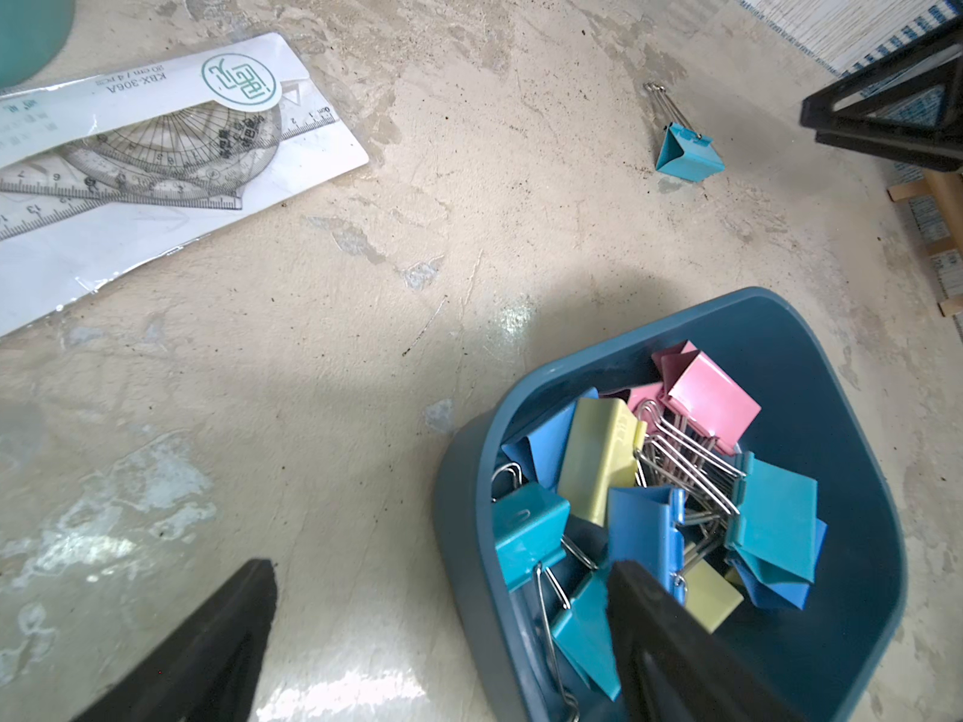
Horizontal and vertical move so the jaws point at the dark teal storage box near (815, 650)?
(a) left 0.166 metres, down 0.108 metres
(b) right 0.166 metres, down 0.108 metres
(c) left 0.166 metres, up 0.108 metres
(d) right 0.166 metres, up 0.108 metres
b
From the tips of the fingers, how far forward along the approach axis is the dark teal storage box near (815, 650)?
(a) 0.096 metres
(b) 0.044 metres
b
